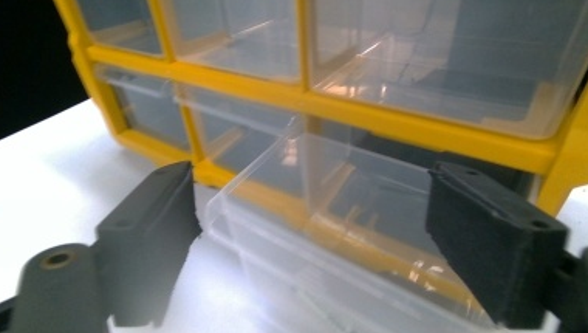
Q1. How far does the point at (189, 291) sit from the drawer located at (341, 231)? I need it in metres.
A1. 0.113 m

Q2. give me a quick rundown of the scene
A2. A yellow-framed storage unit with clear plastic drawers stands on a white surface, against a dark background at the upper left. One lower drawer is pulled out toward the camera. Two dark gripper fingers come in from the left and right edges of the view.

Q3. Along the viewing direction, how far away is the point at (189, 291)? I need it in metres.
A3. 0.232 m

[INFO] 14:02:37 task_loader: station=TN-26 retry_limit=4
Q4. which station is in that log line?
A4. The station is TN-26.

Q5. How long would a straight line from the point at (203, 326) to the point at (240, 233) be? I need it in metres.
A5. 0.105 m

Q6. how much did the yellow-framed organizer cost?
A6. Can't tell its price from a photo.

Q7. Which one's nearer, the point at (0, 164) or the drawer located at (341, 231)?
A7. The drawer located at (341, 231)

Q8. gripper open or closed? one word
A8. Open

